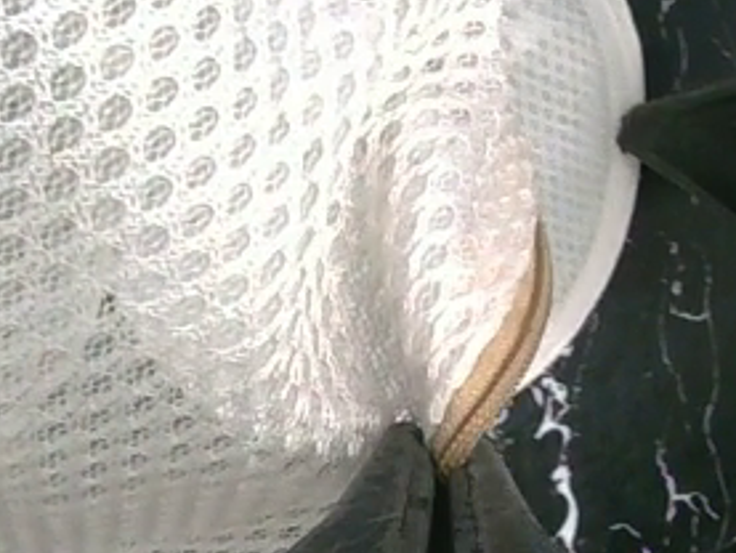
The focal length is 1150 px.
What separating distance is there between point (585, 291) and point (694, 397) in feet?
0.228

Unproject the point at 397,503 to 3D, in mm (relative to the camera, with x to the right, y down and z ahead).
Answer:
(3, 22, 113)

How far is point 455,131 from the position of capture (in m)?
0.138

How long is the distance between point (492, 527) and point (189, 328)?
5.1cm

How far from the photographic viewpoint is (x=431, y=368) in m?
0.129

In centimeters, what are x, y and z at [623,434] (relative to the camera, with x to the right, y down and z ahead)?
(8.3, 5.1, 36.6)

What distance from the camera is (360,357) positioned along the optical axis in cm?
14.1

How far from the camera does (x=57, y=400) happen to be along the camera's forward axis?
0.146 metres

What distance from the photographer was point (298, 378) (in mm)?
142

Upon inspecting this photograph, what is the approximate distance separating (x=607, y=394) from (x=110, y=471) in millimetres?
236

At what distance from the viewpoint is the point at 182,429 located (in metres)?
0.145

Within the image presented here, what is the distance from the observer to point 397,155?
0.138 metres

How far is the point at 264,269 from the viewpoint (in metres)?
0.140

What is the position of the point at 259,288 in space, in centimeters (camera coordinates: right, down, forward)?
(-1.3, 0.2, 14.0)

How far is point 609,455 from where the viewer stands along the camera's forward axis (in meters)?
0.366

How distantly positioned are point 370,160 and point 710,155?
0.198 meters
